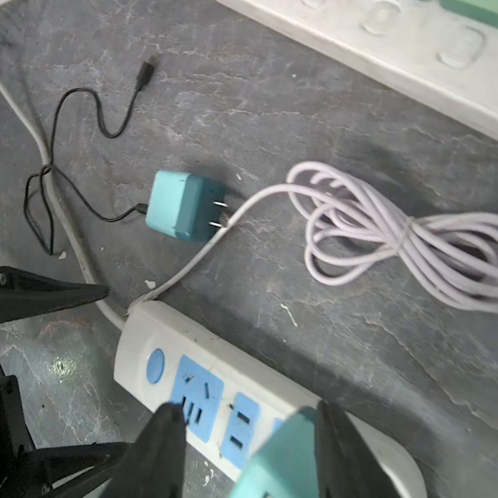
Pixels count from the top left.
Is the teal plastic plug @ <184, 209>'s width under 3 cm? True or false? False.
At what distance from the camera does the small power strip @ <177, 364> appear (centimetres)? Reply in plain English. 21.8 cm.
Find the real distance, not the image one, between the teal plastic plug @ <184, 209> and the small power strip @ <177, 364>. (in centimetres) Reply in plain English. Estimated: 8.9 cm.
